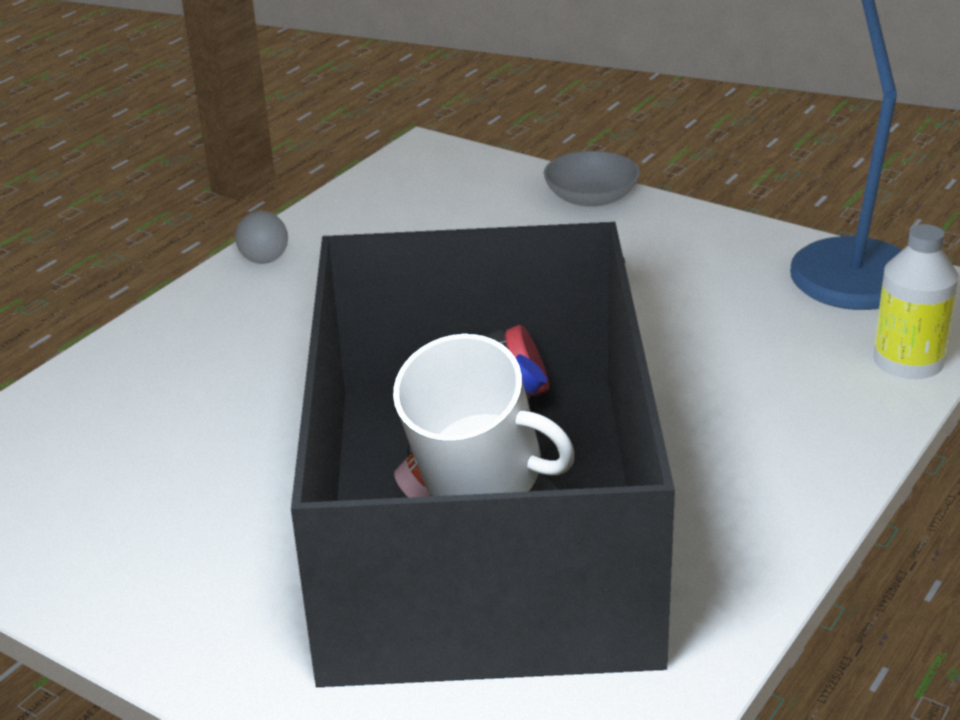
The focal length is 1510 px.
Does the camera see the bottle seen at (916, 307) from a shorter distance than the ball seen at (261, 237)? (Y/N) Y
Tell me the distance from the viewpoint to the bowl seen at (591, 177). 1.77m
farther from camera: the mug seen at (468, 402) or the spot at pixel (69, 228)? The spot at pixel (69, 228)
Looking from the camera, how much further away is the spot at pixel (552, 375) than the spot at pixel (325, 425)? 0.20m
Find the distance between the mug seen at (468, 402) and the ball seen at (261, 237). 0.55m
